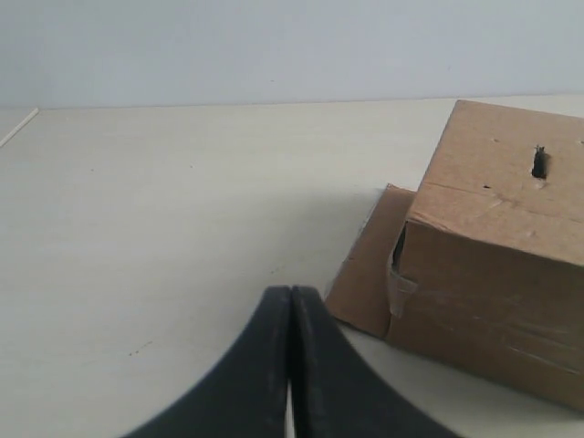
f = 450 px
[INFO] depth of the spot at column 411, row 170: 473 mm
[INFO] nearer item, the spot at column 206, row 351 vs the spot at column 372, row 137: the spot at column 206, row 351
[INFO] farther from viewpoint the spot at column 401, row 211 vs the spot at column 454, row 44: the spot at column 454, row 44
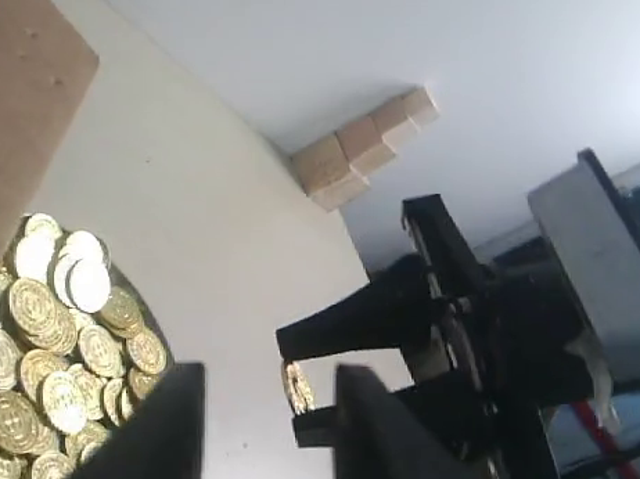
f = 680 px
[INFO] depth of the spot at column 197, row 458: 107 mm
[INFO] nearer item, the spot at column 111, row 312 vs the spot at column 251, row 144: the spot at column 111, row 312
[INFO] farther from viewpoint the spot at column 380, row 123 vs the spot at column 233, row 137: the spot at column 380, row 123
